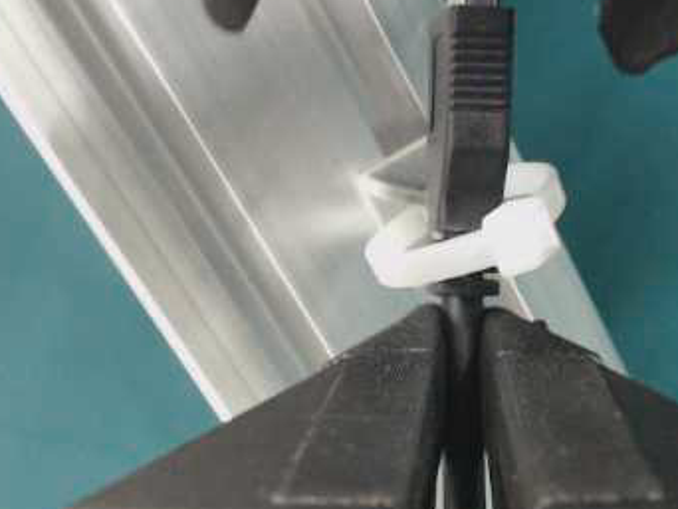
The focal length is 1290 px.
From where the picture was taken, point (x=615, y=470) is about 0.09 m away.
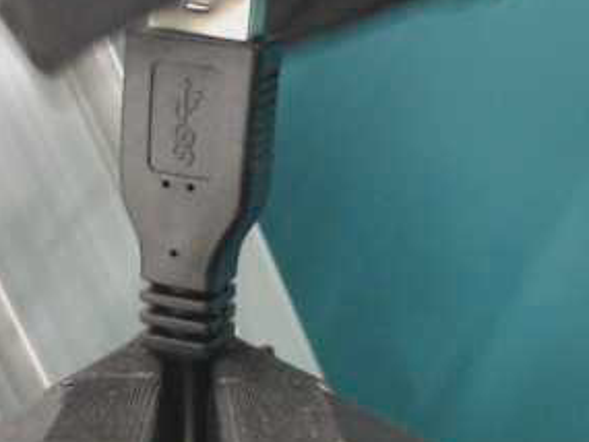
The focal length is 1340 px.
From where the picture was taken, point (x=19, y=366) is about 0.19 m away.
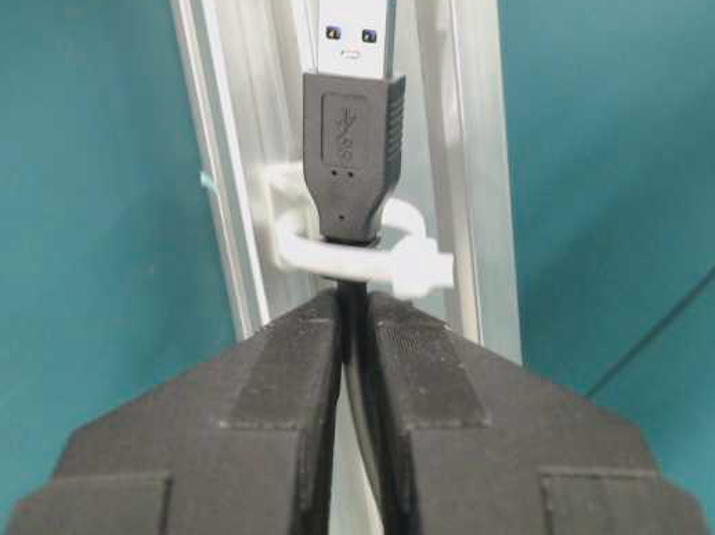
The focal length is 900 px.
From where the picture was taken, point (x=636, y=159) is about 0.24 m away.
